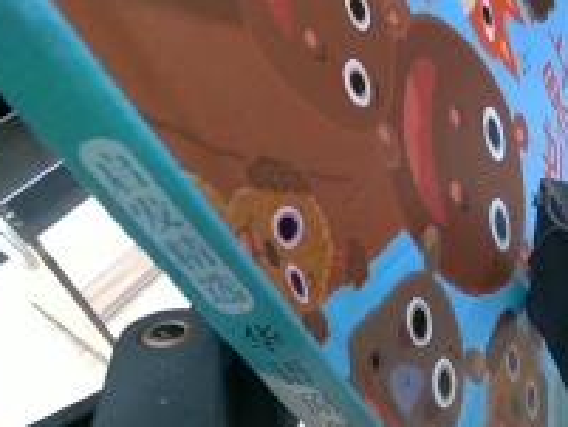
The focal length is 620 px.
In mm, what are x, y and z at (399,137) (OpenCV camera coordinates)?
(14, -9, 75)

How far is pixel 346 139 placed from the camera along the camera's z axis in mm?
67

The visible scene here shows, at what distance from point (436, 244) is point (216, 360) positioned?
31mm

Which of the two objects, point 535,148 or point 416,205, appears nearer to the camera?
point 416,205

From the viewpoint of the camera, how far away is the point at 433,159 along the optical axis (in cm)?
8.0

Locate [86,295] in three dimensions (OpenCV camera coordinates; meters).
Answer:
(-0.128, 0.054, 0.430)

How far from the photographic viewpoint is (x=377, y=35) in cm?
7.5

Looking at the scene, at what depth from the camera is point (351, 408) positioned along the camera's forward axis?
6.3 centimetres

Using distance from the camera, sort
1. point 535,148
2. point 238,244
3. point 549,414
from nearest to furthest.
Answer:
point 238,244 < point 549,414 < point 535,148

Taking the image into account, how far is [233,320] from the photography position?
0.061 m

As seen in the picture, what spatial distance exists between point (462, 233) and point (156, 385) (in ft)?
0.144

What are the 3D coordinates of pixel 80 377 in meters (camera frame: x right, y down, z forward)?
(-0.115, 0.094, 0.376)

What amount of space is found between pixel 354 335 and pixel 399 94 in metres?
0.031

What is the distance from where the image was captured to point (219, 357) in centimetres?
6.9

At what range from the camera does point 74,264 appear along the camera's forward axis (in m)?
0.464

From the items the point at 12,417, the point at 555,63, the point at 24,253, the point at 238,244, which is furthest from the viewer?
the point at 12,417

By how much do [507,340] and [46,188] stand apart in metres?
0.385

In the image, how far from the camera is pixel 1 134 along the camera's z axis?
1.229ft

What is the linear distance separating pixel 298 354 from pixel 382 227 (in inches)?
0.71

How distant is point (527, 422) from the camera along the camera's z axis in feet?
0.293

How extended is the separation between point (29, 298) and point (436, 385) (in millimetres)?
424

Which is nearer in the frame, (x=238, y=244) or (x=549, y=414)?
(x=238, y=244)

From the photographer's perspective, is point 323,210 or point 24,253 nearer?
point 323,210
